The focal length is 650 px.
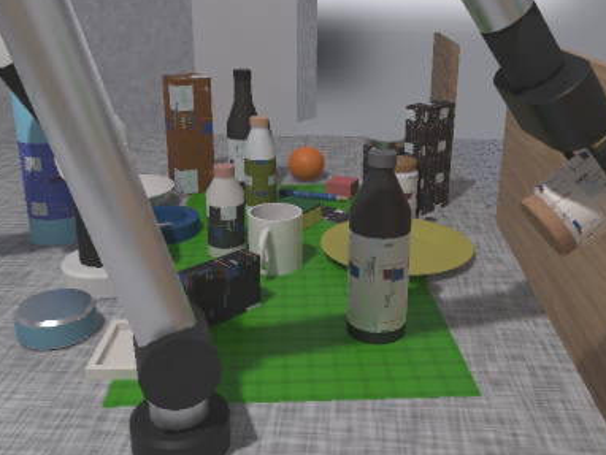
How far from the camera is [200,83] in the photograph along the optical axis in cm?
113.6

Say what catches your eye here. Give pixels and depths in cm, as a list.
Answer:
- can (56, 319): 69.4 cm
- box (430, 151): 106.1 cm
- bottle (226, 213): 90.2 cm
- jar (590, 192): 57.2 cm

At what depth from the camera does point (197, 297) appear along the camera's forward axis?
2.357 ft

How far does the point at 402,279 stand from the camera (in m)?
0.692

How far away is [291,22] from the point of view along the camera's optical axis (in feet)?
9.263

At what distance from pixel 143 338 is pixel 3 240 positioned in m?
0.601

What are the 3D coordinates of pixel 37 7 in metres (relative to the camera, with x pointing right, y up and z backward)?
(-0.162, 0.135, -0.392)

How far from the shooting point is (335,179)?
119.3cm

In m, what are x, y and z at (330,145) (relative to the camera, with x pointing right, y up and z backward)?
(0.068, 0.200, -1.558)

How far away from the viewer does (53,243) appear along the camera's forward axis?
0.973m

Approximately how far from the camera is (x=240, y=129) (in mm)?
1103

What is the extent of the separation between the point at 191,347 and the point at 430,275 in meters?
0.460

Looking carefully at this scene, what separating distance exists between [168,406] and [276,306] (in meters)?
0.298

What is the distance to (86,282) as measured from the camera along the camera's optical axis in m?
0.799
